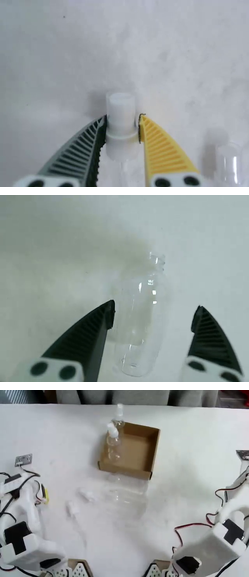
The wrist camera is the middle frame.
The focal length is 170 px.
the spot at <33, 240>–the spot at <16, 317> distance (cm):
8.1
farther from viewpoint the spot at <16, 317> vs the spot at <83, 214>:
spot at <16, 317>
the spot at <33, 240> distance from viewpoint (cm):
15.7
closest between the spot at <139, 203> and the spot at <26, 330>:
spot at <139, 203>
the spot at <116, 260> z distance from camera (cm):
16.6
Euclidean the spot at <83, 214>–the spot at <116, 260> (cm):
4.9
